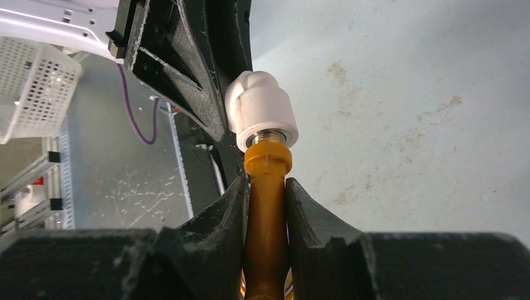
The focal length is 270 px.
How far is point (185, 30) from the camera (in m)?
0.16
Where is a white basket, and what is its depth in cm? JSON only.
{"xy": [39, 71], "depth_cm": 60.3}
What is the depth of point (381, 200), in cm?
32.3
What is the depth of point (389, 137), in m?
0.33
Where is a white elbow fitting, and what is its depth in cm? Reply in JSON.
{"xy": [258, 106], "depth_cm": 15.7}
